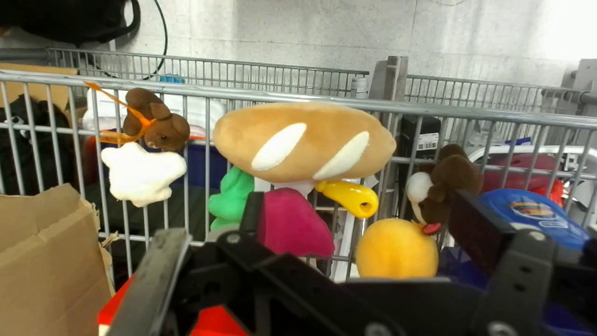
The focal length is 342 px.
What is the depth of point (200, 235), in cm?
33.8
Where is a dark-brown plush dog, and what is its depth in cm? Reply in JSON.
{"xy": [453, 175], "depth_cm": 25.8}
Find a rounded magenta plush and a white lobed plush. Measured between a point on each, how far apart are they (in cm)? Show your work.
Rounded magenta plush: pixel (293, 224), depth ≈ 27.7 cm
White lobed plush: pixel (142, 173), depth ≈ 28.5 cm
Difference in the image plane ≈ 13.2 cm
Depth difference = 28.5 - 27.7 = 0.8 cm
Total distance = √(difference in the image plane² + depth difference²) = √(13.2² + 0.8²) = 13.2 cm
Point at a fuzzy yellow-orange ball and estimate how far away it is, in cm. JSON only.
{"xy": [396, 252], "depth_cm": 27.0}
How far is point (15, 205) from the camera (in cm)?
26.7
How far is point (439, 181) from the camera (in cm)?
26.3
